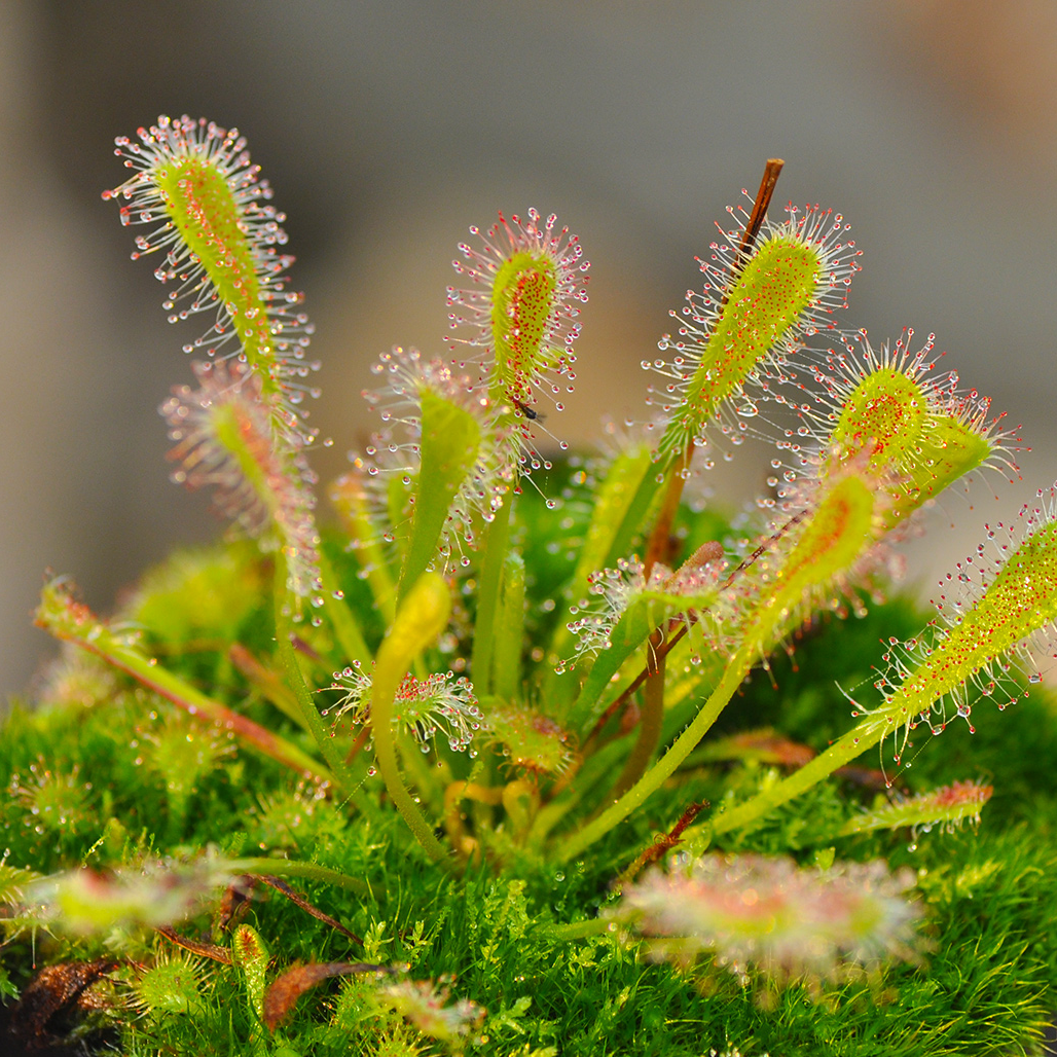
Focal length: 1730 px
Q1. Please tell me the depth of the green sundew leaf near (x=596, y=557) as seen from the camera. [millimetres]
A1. ~126 millimeters

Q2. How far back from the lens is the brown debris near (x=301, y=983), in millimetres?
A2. ~100 millimeters

